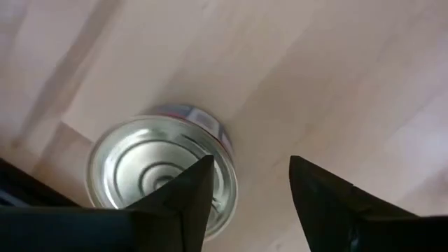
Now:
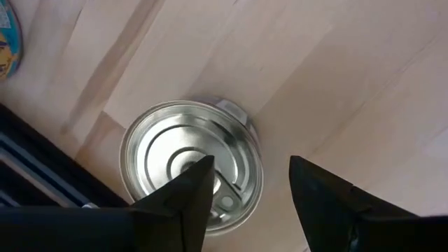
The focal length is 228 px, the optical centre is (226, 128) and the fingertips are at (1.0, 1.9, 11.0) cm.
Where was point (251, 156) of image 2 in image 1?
[225, 170]
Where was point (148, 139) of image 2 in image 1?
[116, 154]
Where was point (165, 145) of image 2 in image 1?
[135, 159]
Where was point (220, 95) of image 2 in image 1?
[191, 103]
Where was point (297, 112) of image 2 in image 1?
[268, 117]
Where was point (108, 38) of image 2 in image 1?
[62, 43]
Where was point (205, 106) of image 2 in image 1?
[176, 121]
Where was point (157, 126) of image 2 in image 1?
[126, 141]
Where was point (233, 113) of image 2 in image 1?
[205, 126]
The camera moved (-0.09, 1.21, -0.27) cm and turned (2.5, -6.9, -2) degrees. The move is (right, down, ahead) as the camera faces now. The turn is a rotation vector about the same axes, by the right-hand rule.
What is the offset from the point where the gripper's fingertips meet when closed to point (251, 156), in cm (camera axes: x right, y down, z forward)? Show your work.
Same point in image 1: (225, 170)
Lens distortion: small
Without the rotation = (225, 170) rotated by (-2.5, 6.9, 2) degrees = (251, 181)
Disparity in y = 181 - 156 = 25 px
Pixels from centre = 181 - 128 = 53 px
Depth = (focal length · move down - pixels from centre · move ahead) / disparity = (228 · 1.21 - 53 · (-0.27)) / 25 = (275.88 - (-14.31)) / 25 = 290.19 / 25 = 11.6 cm
Right of the camera = (x - centre x) · depth / focal length = (251 - 226) · 11.6 / 228 = 1.3 cm
Down from the camera = (y - centre y) · depth / focal length = (156 - 128) · 11.6 / 228 = 1.4 cm
Offset = (right, down, depth) - fingertips = (1.3, 1.4, 11.6) - (1.0, 1.9, 11.0) = (0.3, -0.5, 0.6) cm
Between the fingers? maybe
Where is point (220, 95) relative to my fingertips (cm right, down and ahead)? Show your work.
Same point in image 1: (191, 103)
Lens distortion: small
Without the rotation = (191, 103) rotated by (-2.5, 6.9, 2) degrees = (220, 113)
Disparity in y = 113 - 95 = 18 px
Pixels from centre = 113 - 128 = -15 px
Depth = (focal length · move down - pixels from centre · move ahead) / disparity = (228 · 1.21 - (-15) · (-0.27)) / 18 = (275.88 - 4.05) / 18 = 271.83 / 18 = 15.1 cm
Right of the camera = (x - centre x) · depth / focal length = (220 - 226) · 15.1 / 228 = -0.4 cm
Down from the camera = (y - centre y) · depth / focal length = (95 - 128) · 15.1 / 228 = -2.2 cm
Offset = (right, down, depth) - fingertips = (-0.4, -2.2, 15.1) - (1.0, 1.9, 11.0) = (-1.4, -4.1, 4.1) cm
Between the fingers? no
